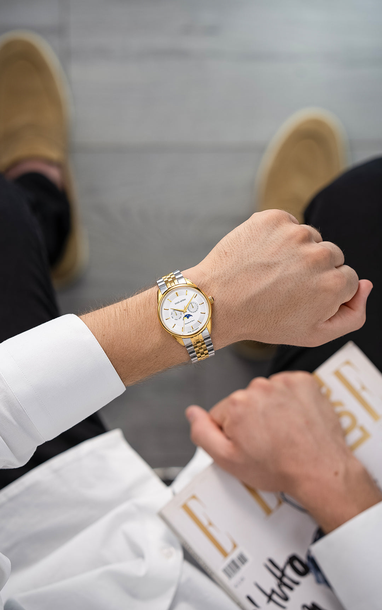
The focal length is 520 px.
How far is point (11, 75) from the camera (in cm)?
69.3
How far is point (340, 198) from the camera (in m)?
0.492
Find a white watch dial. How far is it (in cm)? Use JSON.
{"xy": [184, 310], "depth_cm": 35.1}
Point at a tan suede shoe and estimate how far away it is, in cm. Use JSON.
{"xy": [301, 161], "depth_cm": 70.1}
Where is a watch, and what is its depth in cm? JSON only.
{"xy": [186, 314], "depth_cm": 35.1}
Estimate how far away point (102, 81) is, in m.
0.689
